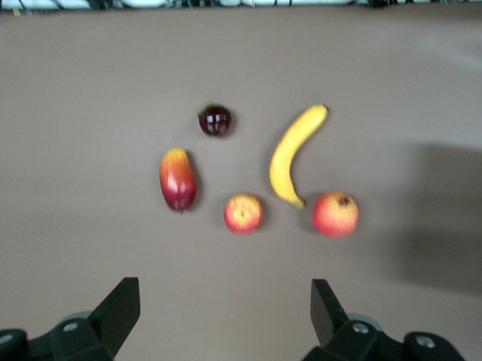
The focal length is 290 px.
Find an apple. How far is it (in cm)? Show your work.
Position in the image: (335, 210)
Edge pixels: (312, 214), (358, 214)
Apparent size = 358 - 312 = 46 px
True size ~ 7.4 cm
Depth = focal length * true size / apparent size = 290 * 7.4 / 46 = 46.7 cm
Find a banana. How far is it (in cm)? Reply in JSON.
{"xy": [310, 120], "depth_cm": 51.8}
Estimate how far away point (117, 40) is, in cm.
59.2
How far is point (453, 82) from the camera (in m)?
0.51
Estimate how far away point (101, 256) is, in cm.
62.6
